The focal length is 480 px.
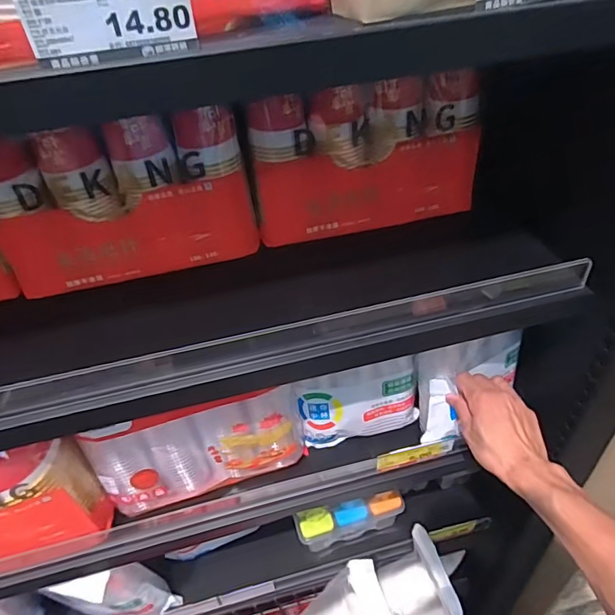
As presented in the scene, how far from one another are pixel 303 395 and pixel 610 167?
0.426 meters

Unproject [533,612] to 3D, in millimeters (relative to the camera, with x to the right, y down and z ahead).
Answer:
(521, 704, 1113)

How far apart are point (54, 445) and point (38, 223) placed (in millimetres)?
244

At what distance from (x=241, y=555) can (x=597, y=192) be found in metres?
0.796

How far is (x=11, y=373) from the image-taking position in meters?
0.633

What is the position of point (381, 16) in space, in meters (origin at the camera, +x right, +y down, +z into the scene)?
(0.047, -0.186, 0.308)

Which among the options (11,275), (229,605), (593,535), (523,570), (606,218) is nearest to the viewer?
(593,535)

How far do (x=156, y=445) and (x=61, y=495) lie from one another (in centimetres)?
11.8

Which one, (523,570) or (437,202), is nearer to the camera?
(437,202)

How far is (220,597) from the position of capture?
2.678 feet

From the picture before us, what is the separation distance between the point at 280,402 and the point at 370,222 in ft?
0.844

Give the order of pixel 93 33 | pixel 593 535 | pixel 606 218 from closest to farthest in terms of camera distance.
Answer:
pixel 93 33
pixel 593 535
pixel 606 218

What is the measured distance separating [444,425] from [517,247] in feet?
0.802

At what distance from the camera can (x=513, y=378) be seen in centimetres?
69.0

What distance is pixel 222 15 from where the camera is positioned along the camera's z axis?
31.5 cm

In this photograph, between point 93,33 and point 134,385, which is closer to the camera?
point 93,33

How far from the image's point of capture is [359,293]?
2.069 ft

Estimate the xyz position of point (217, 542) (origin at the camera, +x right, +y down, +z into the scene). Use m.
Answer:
(-0.164, 0.430, 0.881)

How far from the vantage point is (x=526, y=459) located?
1.653ft

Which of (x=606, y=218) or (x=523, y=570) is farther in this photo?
(x=523, y=570)

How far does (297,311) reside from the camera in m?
0.642

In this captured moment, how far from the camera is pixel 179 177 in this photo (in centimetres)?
54.0

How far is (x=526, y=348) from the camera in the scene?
2.186 ft
